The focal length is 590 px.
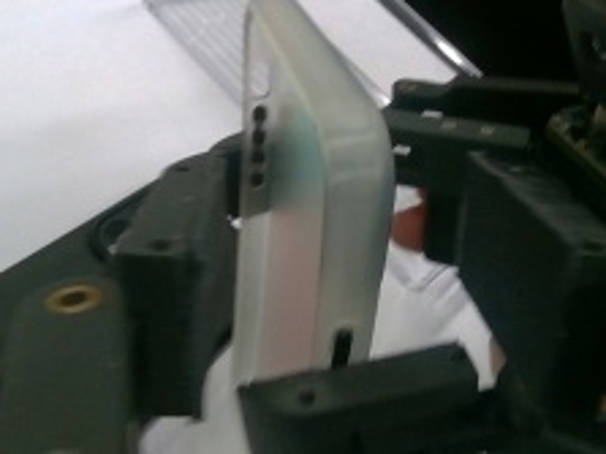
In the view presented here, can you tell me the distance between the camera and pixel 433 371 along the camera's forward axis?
0.10 m

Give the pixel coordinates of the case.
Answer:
(308,235)

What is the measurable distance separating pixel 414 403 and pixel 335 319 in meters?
0.02

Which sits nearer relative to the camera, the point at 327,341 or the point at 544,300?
the point at 544,300

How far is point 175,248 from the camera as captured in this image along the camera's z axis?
0.243 ft

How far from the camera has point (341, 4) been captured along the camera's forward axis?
47.8 cm

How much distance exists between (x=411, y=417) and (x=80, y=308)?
5.6 centimetres

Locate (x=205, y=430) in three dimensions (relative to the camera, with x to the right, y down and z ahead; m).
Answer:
(-0.037, 0.077, 0.227)

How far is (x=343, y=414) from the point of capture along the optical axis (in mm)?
95

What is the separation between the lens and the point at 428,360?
101mm

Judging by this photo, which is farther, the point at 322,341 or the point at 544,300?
the point at 322,341

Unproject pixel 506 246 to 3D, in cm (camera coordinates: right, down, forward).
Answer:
(3.0, 0.3, 8.8)

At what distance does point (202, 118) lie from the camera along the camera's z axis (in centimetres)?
32.8

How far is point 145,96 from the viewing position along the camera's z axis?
318 millimetres

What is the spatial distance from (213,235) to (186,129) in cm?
24.2

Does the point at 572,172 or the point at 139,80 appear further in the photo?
the point at 139,80

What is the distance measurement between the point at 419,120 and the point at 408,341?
15.8 cm

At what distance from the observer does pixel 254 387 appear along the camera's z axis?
9.9 cm
